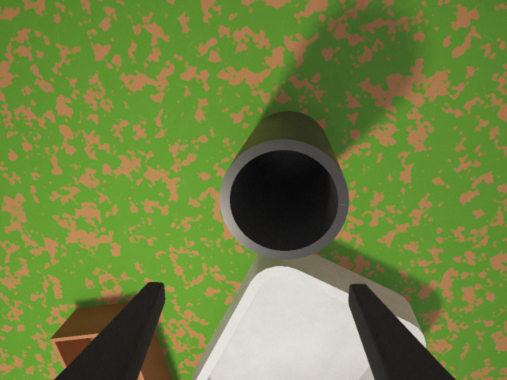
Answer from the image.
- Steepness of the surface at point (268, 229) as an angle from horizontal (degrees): 90
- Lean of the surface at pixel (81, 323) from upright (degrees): 0
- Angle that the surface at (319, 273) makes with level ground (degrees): 90
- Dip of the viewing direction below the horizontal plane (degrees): 69
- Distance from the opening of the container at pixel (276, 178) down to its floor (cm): 9.4
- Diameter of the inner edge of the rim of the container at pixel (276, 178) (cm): 5.0
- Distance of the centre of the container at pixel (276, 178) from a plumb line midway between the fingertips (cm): 0.9
